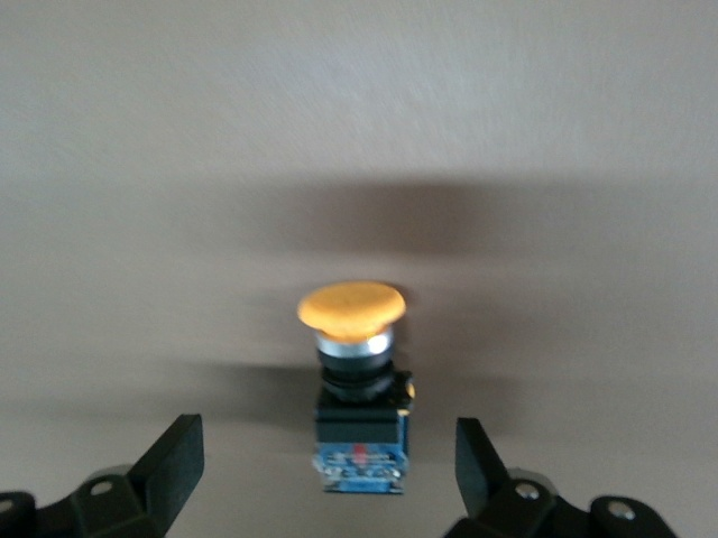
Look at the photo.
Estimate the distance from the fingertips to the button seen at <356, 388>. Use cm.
around 1.8 cm
